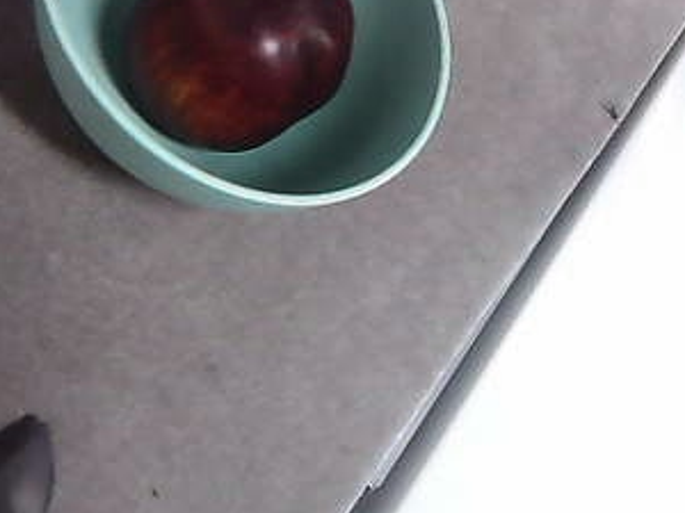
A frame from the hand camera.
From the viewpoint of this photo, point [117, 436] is 29.3 cm away.
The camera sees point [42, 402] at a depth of 28.5 cm.
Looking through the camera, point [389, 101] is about 31.4 cm away.
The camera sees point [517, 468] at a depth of 35.2 cm.
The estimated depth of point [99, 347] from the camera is 29.6 cm.
